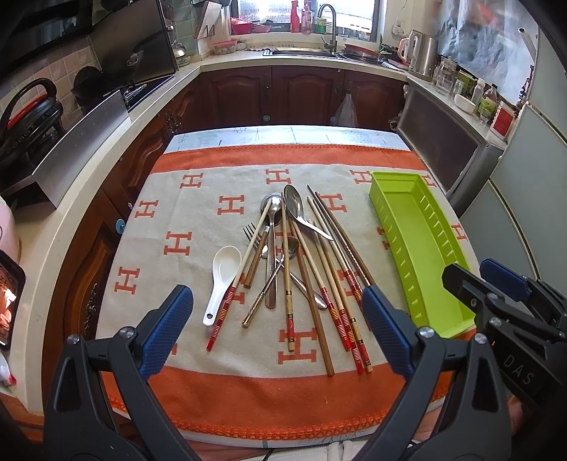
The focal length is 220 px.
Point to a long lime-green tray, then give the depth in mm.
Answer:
(421,248), 311 mm

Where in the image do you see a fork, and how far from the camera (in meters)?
(251, 232), 0.334 meters

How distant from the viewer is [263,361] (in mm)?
221

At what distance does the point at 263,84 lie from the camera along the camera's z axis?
35.98 inches

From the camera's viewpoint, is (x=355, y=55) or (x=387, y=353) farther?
(x=355, y=55)

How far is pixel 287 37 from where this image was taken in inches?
42.30

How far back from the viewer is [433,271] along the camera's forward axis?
28.2cm

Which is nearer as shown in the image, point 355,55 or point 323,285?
point 323,285

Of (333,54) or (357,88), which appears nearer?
(357,88)

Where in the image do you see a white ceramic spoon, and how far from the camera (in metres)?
(223,274), 0.289 metres

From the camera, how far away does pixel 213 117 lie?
1.04m

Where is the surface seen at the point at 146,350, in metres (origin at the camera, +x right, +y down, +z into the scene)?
(-0.050, 0.048, 0.060)

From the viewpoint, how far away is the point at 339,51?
1081 millimetres

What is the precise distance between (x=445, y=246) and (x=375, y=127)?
3.431ft

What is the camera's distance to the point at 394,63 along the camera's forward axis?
953 millimetres

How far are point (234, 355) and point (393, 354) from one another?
8.45 inches

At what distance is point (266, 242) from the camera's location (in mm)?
322

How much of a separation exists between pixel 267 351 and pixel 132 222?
32.8cm

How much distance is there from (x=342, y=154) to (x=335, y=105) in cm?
73.3

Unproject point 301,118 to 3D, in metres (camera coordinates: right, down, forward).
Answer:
(0.129, -0.559, 1.075)
